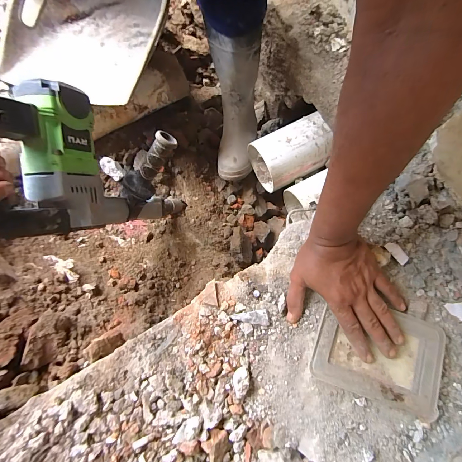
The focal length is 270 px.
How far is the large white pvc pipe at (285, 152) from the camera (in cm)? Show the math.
Edge pixels: (253, 171), (332, 131)
Actual size ≈ 23.6 cm
Size in the image = sqrt((332 - 253)^2 + (171 - 131)^2) = 89 px
Depth = focal length * actual size / size in the image = 270 * 23.6 / 89 = 71.6 cm
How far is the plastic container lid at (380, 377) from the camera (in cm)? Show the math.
Edge pixels: (317, 331), (441, 377)
Actual size ≈ 16.8 cm
Size in the image = sqrt((441 - 317)^2 + (377 - 331)^2) = 132 px
Depth = focal length * actual size / size in the image = 270 * 16.8 / 132 = 34.4 cm
